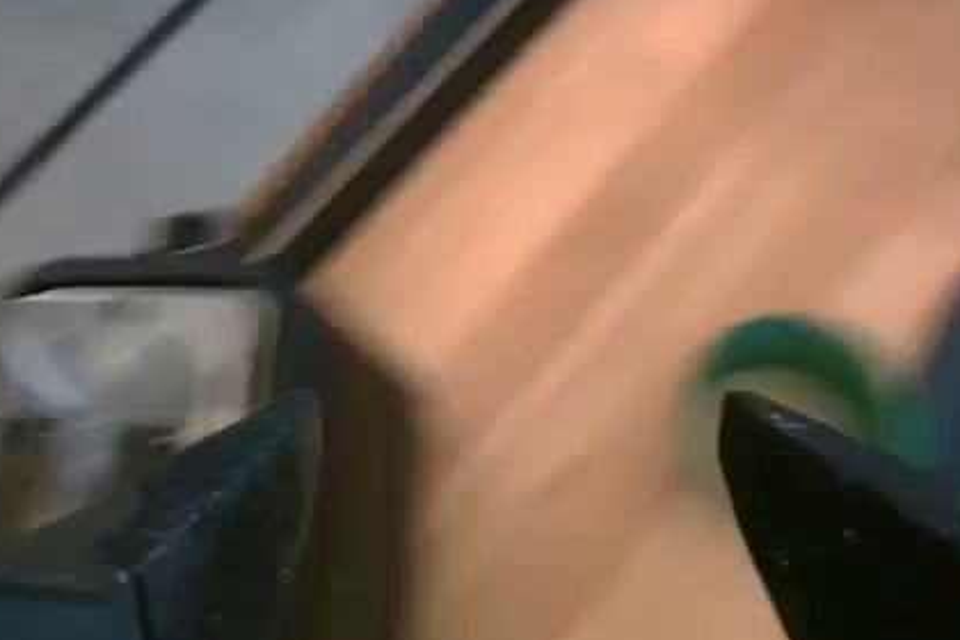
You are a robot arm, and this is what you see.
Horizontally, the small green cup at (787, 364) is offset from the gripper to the right.
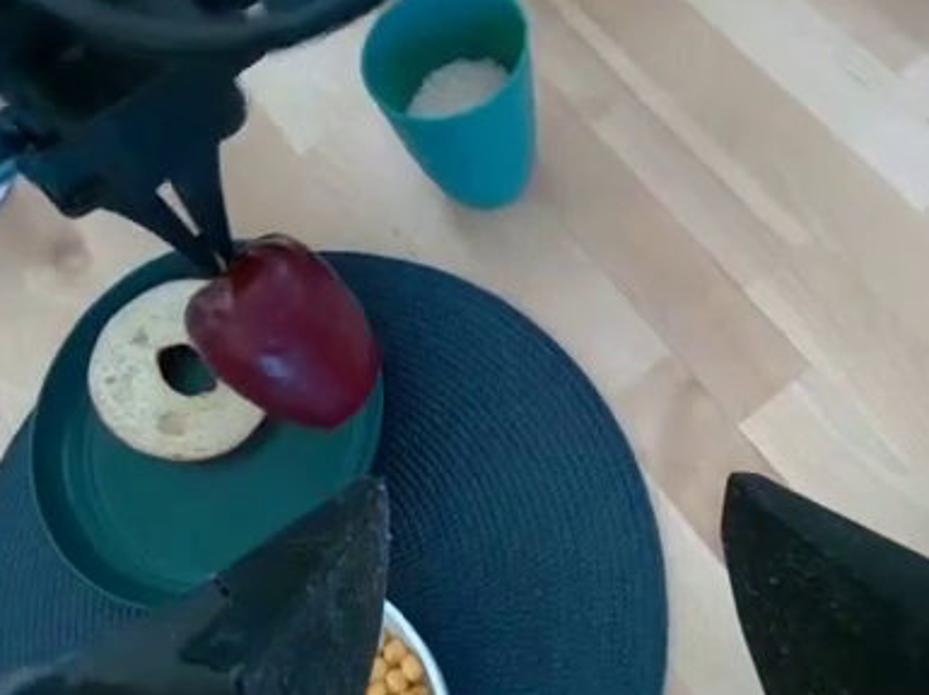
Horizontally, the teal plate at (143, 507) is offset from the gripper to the left.
